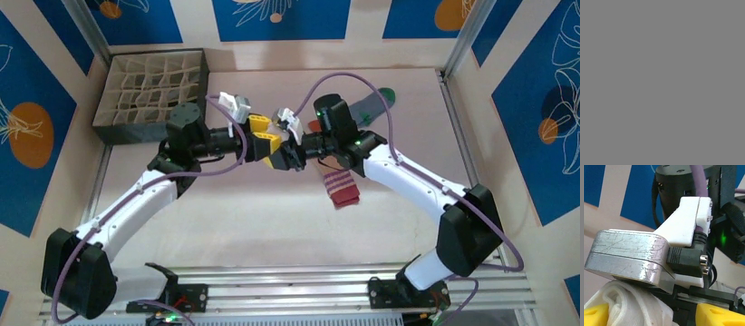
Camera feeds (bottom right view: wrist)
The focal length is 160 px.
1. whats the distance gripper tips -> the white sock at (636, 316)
Roughly 19 mm
